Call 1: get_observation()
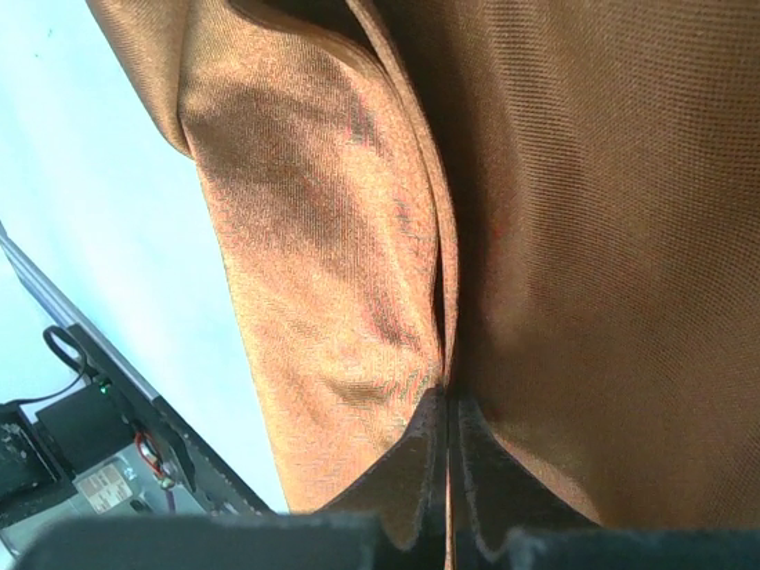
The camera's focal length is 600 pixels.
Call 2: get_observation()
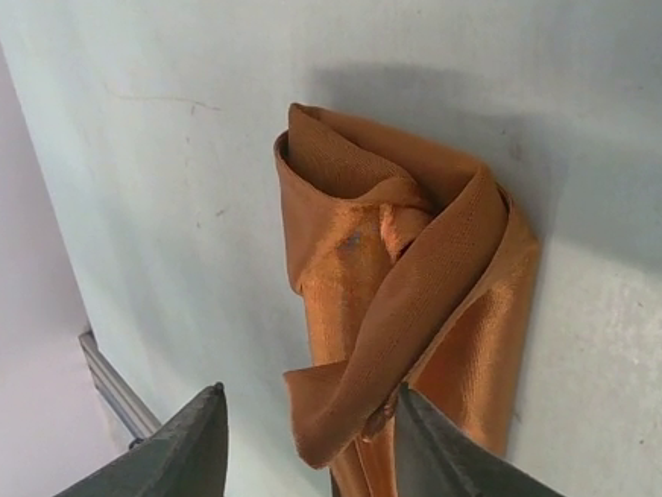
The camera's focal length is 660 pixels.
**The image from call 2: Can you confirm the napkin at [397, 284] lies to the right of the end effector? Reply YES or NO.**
YES.

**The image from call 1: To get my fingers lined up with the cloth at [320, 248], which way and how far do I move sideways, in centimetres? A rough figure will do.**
Left: 3 centimetres.

